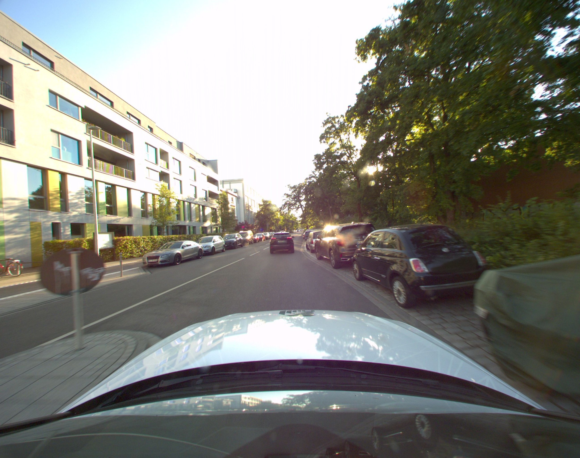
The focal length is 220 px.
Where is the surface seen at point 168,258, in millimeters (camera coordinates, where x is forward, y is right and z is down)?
(11930, -6919, 1682)

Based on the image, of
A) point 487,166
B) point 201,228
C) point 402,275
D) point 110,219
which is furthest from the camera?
point 201,228

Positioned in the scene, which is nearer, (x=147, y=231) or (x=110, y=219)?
(x=110, y=219)

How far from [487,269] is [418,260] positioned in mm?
1703

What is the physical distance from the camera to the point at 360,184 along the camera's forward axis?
16744 millimetres

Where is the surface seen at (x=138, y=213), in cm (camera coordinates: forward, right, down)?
(2345, -1682, -150)

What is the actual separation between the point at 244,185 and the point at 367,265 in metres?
64.6

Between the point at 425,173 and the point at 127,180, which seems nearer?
the point at 425,173

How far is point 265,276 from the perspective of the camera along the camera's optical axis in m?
7.56

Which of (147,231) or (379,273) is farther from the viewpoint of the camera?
(147,231)

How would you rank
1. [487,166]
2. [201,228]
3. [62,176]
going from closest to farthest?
[487,166], [62,176], [201,228]

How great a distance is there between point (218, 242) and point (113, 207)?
11226 mm

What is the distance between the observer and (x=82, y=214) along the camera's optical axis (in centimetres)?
1746

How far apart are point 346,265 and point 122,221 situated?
22.8m

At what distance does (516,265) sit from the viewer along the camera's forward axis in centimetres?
205

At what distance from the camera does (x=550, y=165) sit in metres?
19.4

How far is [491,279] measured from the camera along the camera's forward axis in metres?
2.09

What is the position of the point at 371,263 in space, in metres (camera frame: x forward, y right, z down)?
(5.19, 1.86, 0.85)

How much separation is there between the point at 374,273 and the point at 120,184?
25376mm

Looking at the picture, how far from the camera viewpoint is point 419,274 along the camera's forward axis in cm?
376

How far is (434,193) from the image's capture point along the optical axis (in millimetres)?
9775

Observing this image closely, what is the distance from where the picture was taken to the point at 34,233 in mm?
14343

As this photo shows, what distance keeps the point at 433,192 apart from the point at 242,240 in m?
20.7
